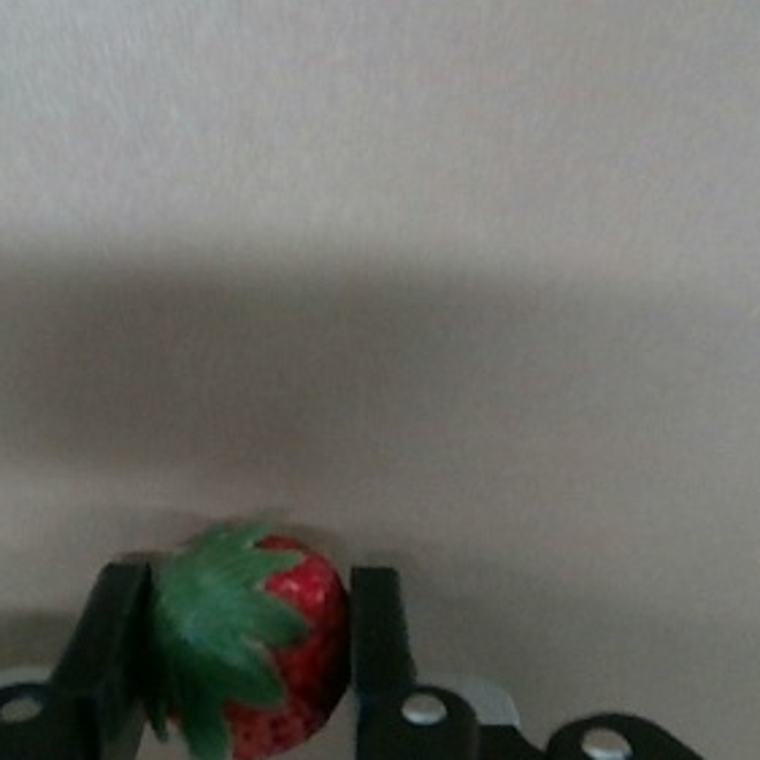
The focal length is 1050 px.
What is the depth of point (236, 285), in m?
0.161
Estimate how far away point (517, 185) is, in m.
0.166
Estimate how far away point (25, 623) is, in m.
0.160
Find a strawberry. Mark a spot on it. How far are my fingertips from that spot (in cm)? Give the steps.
Where the fingertips would meet: pixel (245, 629), depth ≈ 16.4 cm
Strawberry: pixel (252, 612), depth ≈ 13.7 cm
Ahead = object depth - fingertip depth = 13.7 - 16.4 = -2.7 cm
Right of the fingertips ≈ 0.3 cm
Down from the fingertips ≈ -1.3 cm
Total distance = sqrt(ahead^2 + right^2 + down^2) = sqrt((-2.7)^2 + 0.3^2 + (-1.3)^2) = 3.0 cm
